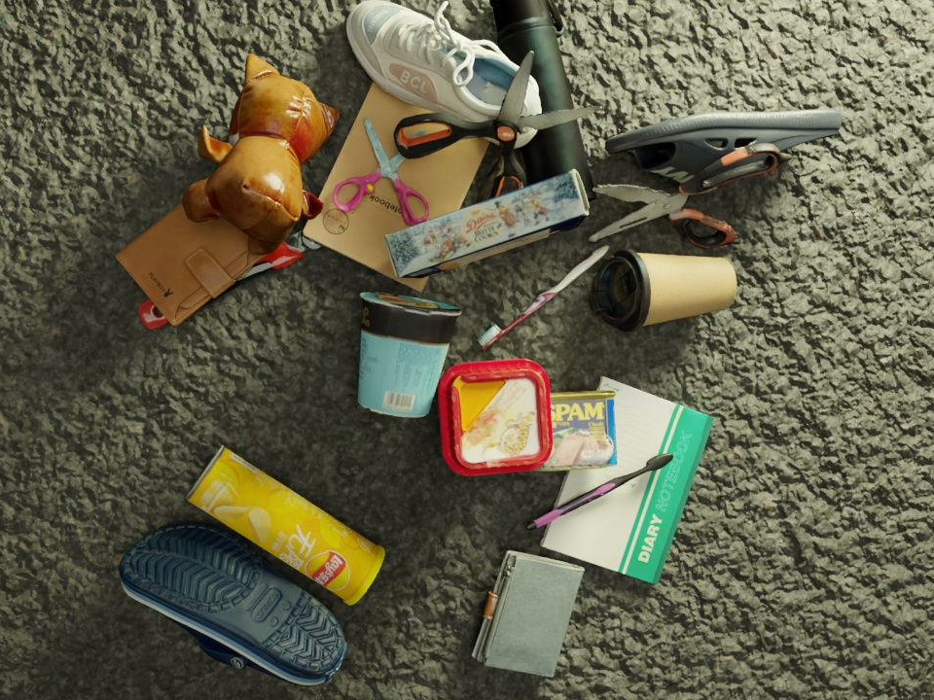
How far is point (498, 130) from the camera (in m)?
0.897
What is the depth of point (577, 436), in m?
0.966
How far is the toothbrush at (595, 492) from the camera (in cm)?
102.0
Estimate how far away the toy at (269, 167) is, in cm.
91.7
